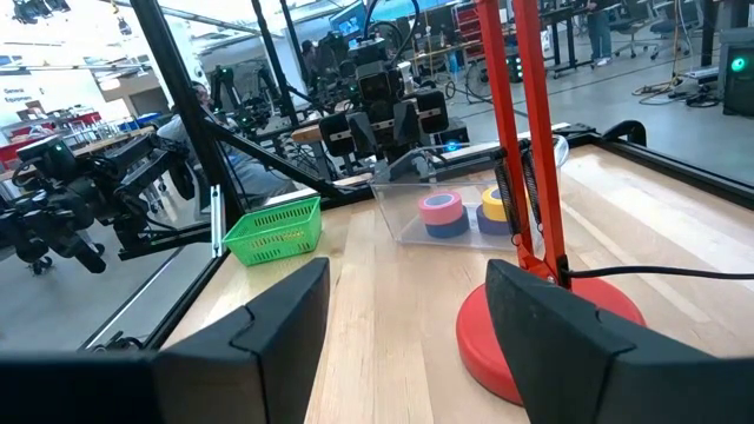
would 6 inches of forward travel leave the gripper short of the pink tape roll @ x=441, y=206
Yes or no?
yes
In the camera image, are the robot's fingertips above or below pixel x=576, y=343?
In the camera image, the robot's fingertips are above pixel x=576, y=343.
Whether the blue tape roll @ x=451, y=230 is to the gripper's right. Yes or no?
yes
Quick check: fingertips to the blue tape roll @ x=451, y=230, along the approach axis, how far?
14.1 inches along the approach axis.
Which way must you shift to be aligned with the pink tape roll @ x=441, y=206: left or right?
Easy: right.
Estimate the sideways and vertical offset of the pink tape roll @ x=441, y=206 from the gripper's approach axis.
It's 2.8 inches to the right and 4.3 inches down.
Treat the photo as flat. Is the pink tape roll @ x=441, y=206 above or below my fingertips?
The pink tape roll @ x=441, y=206 appears above the fingertips in the photo.
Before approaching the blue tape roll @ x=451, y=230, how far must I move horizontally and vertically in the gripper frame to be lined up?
The alignment correction needed for the blue tape roll @ x=451, y=230 in the end effector's frame is 3.4 inches to the right and 5.6 inches down.
